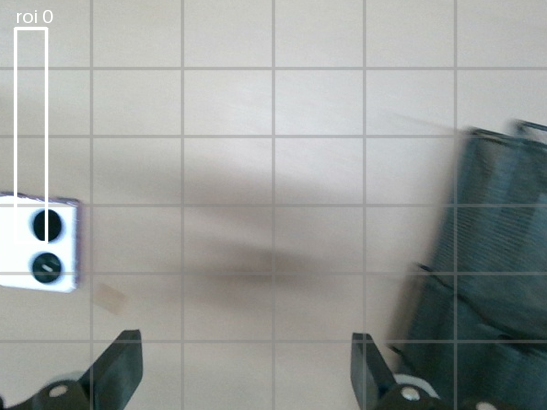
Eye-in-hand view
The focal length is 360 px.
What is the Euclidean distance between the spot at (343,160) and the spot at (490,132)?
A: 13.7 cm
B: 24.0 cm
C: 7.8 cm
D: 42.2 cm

A

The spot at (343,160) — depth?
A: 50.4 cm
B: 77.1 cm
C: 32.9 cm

C

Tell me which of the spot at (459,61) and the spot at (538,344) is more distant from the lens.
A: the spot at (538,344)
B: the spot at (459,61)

B

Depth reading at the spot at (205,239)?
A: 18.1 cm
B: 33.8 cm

B

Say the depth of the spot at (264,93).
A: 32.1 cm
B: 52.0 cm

A

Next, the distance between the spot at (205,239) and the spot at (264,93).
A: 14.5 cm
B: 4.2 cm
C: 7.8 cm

A

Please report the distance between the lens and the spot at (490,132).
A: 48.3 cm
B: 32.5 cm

B

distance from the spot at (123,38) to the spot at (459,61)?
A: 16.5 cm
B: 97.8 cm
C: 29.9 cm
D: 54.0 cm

C

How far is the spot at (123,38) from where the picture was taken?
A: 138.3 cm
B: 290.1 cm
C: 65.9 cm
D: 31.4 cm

D

